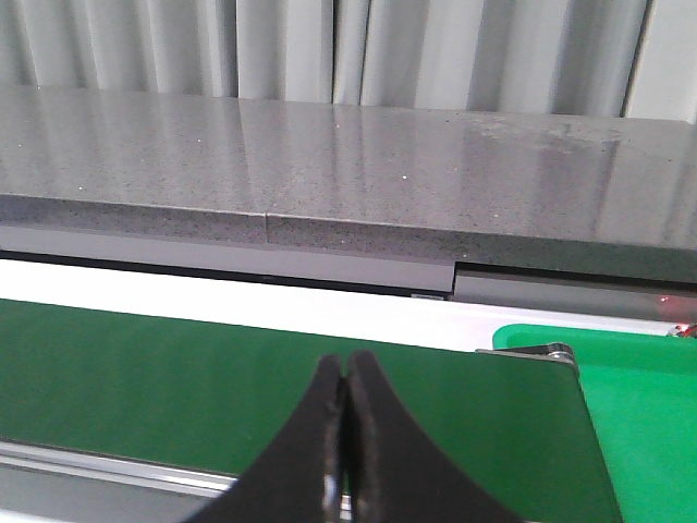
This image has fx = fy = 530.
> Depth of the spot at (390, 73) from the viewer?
43.8 inches
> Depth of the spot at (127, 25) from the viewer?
45.8 inches
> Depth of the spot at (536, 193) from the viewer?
27.2 inches
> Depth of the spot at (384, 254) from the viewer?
24.1 inches
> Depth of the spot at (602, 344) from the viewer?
20.3 inches
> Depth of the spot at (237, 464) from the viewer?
13.0 inches
